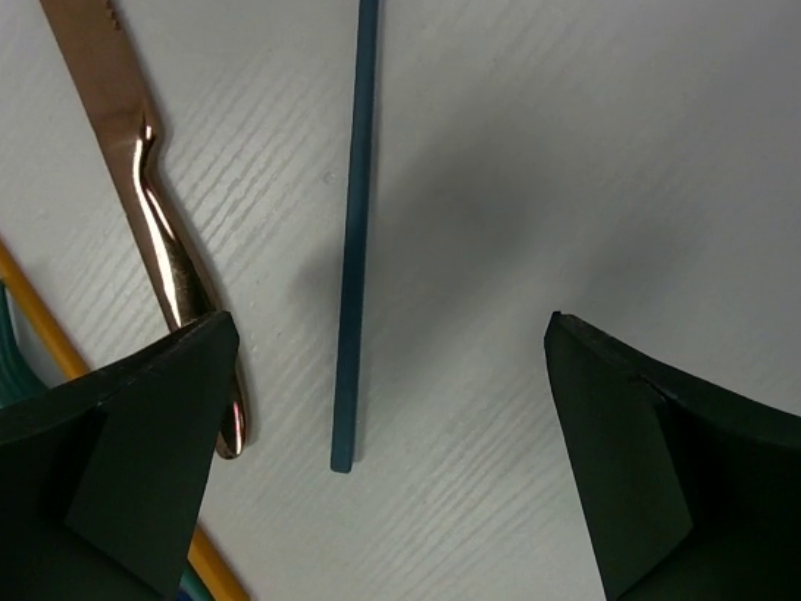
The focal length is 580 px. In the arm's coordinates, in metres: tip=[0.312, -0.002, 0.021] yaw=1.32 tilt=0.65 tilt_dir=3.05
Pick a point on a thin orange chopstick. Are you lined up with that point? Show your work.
Thin orange chopstick: at (207, 563)
Spot straight below the gripper: (396, 303)
Error right in the picture ≈ -0.064 m
Error up in the picture ≈ -0.093 m
Picture right, in the arm's axes = (cos(yaw), sin(yaw)) = (cos(1.32), sin(1.32)) = (0.248, 0.969)
Picture up, in the arm's axes = (-sin(yaw), cos(yaw)) = (-0.969, 0.248)
Move = error right · picture right + error up · picture up = -0.064 · (0.248, 0.969) + (-0.093) · (-0.969, 0.248) = (0.074, -0.085) m
New position = tip + move = (0.312, -0.002) + (0.074, -0.085) = (0.386, -0.087) m
Length of the move = √(0.074² + (-0.085)²) = 0.113 m
Lined up (within 0.02 m)? 0.113 ≥ 0.02, so no
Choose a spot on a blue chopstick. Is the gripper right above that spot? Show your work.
Blue chopstick: at (365, 78)
Spot straight below the gripper: (396, 303)
Error right in the picture ≈ -0.008 m
Error up in the picture ≈ 0.063 m
Picture right, in the arm's axes = (cos(yaw), sin(yaw)) = (cos(1.32), sin(1.32)) = (0.248, 0.969)
Picture up, in the arm's axes = (-sin(yaw), cos(yaw)) = (-0.969, 0.248)
Move = error right · picture right + error up · picture up = -0.008 · (0.248, 0.969) + 0.063 · (-0.969, 0.248) = (-0.063, 0.008) m
New position = tip + move = (0.312, -0.002) + (-0.063, 0.008) = (0.249, 0.006) m
Length of the move = √((-0.063)² + 0.008²) = 0.064 m
Lined up (within 0.02 m)? 0.064 ≥ 0.02, so no
